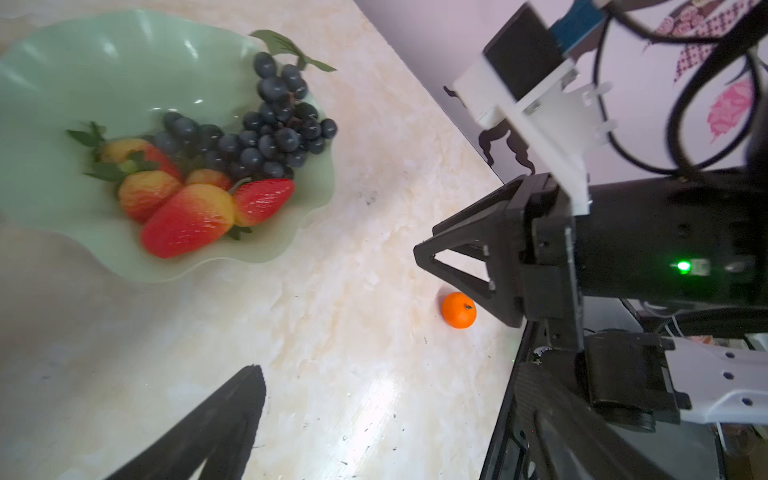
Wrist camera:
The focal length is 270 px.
1. Starting from the middle of the photo, should the arm slide right or left to touch the strawberry at 260,197?
left
2. Which of the strawberry at 260,197 or the orange at 460,312 could the wrist camera touch with a longer straight move?
the orange
3. Someone behind the camera is looking at the strawberry at 260,197. Which way should they turn their head to see the orange at 460,312, left or right?
right
4. Suppose you list the objects from nearest to farthest relative to the camera. Is the orange at 460,312 listed later than the strawberry at 260,197?
yes
5. If the robot collected items in top-down order as shown in the photo, which of the strawberry at 260,197 or the orange at 460,312 would be collected later?
the orange
6. Which side should I shove the pale green fruit bowl at 110,69 from, left or right, so it slides out of the frame across the more distant side edge?
left
